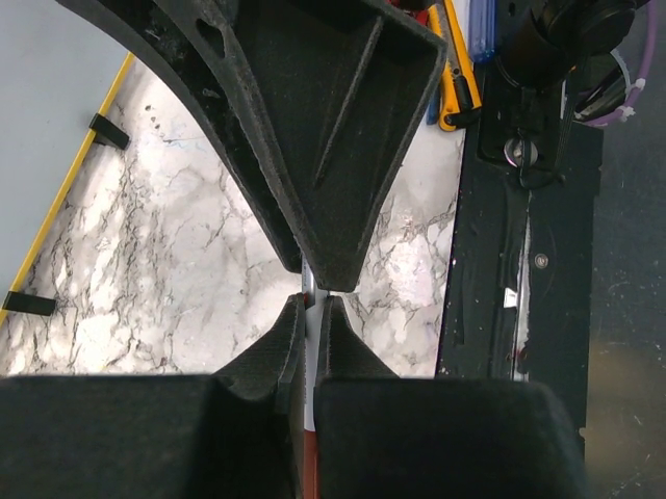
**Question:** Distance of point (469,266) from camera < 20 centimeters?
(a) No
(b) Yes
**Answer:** (a) No

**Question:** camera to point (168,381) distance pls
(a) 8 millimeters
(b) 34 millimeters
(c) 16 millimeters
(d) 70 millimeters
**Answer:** (b) 34 millimeters

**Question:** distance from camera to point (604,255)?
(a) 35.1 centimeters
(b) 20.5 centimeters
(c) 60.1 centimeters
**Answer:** (a) 35.1 centimeters

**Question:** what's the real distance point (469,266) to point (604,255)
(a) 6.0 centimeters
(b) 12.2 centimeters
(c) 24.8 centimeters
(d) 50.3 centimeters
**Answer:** (b) 12.2 centimeters

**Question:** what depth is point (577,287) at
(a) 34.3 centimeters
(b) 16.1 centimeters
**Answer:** (a) 34.3 centimeters

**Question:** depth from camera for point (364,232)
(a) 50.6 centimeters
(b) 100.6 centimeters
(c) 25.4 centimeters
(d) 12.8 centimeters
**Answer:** (d) 12.8 centimeters

